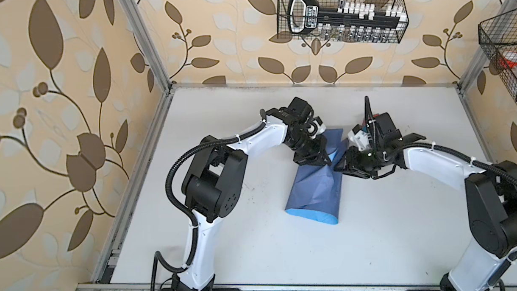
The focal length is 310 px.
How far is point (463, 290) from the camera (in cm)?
62.5
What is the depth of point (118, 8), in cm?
96.9
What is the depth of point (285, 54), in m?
1.143
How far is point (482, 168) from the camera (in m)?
0.529
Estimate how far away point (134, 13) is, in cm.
100.0
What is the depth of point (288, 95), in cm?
121.6
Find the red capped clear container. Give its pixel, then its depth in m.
(510, 59), 0.821 m
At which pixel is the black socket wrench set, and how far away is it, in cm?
(351, 21), 84.7 cm
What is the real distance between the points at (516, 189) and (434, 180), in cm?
13.8
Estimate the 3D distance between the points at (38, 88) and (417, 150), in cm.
80.6
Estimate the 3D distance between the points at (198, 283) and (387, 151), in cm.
48.4
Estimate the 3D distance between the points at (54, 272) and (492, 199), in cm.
91.6
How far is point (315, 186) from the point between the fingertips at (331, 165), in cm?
9.0
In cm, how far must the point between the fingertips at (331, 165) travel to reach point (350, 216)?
15.3
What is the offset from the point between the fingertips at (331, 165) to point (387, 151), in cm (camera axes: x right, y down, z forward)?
10.0, -6.6, -21.7
